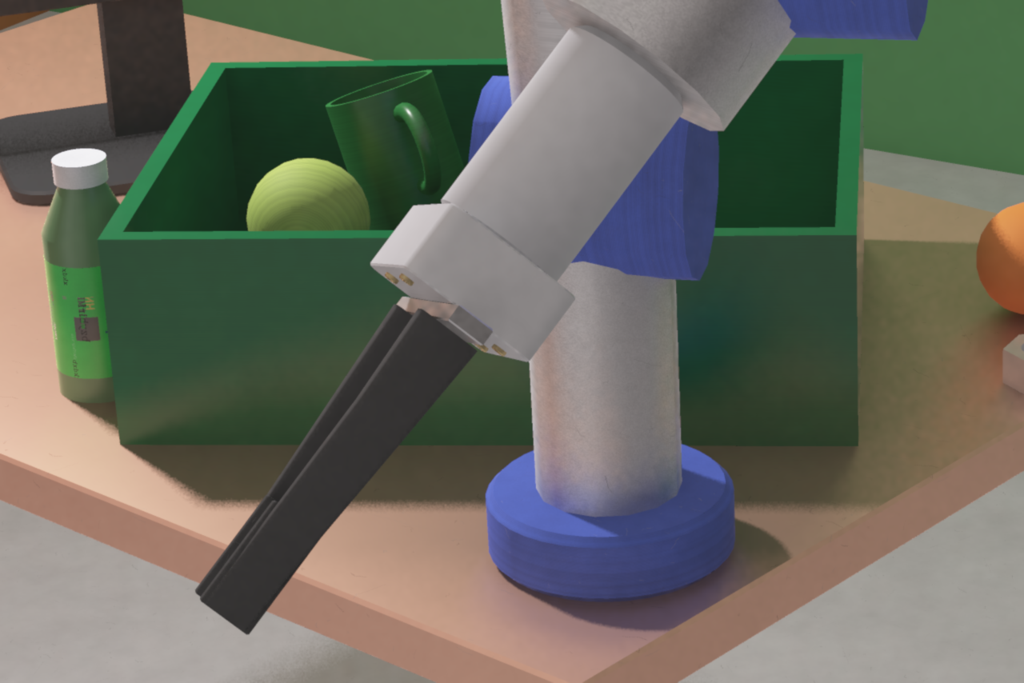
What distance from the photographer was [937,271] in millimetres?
1872

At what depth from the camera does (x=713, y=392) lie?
165.0 centimetres

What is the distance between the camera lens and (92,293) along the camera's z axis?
5.675ft

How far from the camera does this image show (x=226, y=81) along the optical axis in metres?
1.919

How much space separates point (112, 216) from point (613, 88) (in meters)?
0.761

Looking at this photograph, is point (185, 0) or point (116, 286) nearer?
point (116, 286)

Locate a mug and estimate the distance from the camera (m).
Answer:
[397,145], 1.799 m

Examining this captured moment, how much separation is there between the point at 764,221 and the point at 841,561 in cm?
39.5

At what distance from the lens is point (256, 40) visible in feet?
7.769

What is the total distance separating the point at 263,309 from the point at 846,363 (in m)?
0.309

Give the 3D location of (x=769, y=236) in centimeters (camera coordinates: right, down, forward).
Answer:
(13.3, -5.4, 161.2)

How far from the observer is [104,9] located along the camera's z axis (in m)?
2.111

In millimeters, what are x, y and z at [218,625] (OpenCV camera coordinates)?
(-304, 294, 3242)

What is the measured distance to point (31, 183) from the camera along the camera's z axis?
6.785 ft

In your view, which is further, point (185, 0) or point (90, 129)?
point (185, 0)

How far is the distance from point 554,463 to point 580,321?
0.081m

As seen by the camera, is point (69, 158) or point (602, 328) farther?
point (69, 158)

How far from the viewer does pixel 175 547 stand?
5.289 feet
